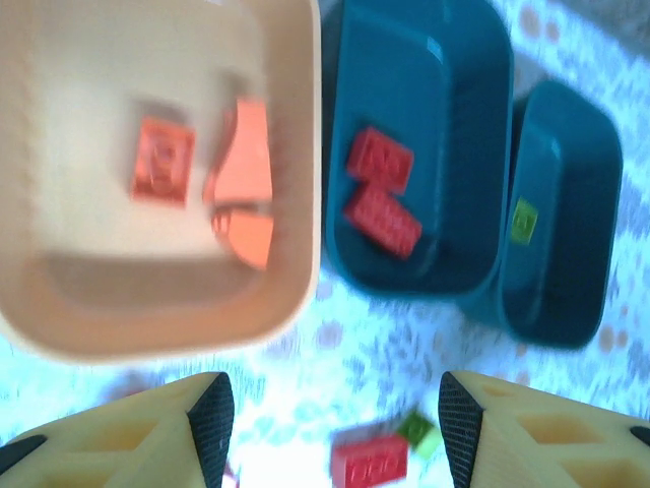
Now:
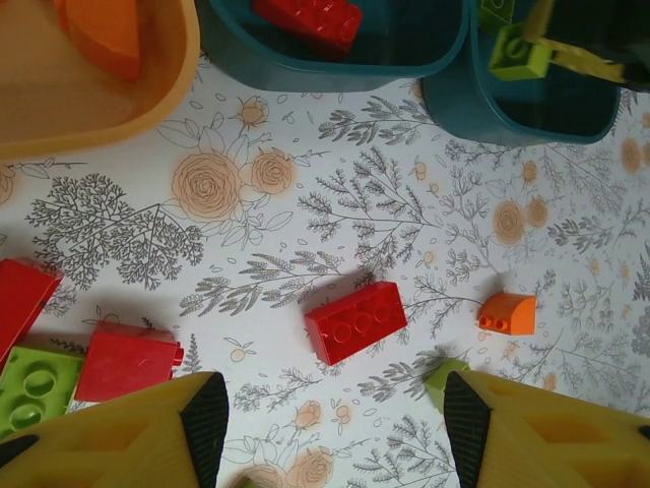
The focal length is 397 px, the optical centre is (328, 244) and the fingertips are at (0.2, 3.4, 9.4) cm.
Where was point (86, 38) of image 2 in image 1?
[237, 253]
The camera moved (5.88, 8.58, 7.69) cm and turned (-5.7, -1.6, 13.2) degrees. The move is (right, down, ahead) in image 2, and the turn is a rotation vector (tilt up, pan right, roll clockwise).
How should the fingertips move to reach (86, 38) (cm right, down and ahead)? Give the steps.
Same point in image 1: (237, 253)
Lens distortion: small
Corrected for the turn = (237, 253) rotated by (5.7, 1.6, -13.2) degrees = (248, 233)
Shift in y = 233 − 38 = 195 px
Pixels from centre = 233 − 244 = -11 px
Depth = (focal length × move down − pixels from centre × move ahead) ÷ shift = (397 × 8.58 − (-11) × 7.69) ÷ 195 = (3406.26 − (-84.59)) ÷ 195 = 3490.85 ÷ 195 = 17.9 cm
Right of the camera ≈ -11.1 cm
Down from the camera ≈ -9.4 cm
Offset = (right, down, depth) − fingertips = (-11.1, -9.4, 17.9) − (0.2, 3.4, 9.4) = (-11.3, -12.8, 8.5) cm
Between the fingers? no
